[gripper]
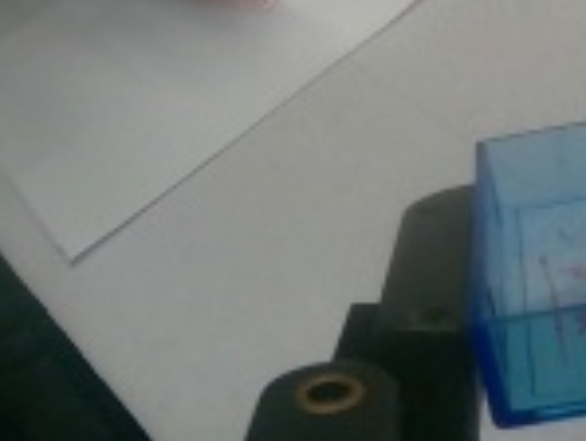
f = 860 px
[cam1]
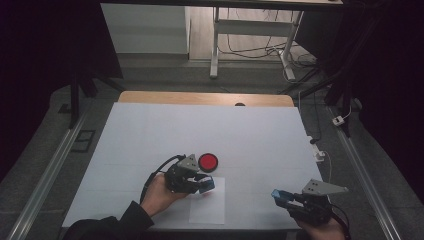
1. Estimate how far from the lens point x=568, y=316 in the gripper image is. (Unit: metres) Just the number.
0.074
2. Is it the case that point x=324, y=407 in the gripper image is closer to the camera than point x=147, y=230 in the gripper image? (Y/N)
Y
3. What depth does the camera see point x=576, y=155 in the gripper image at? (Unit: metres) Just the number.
0.119
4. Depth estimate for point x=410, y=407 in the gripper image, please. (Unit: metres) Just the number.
0.078
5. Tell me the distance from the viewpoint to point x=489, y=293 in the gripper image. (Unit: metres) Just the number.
0.081
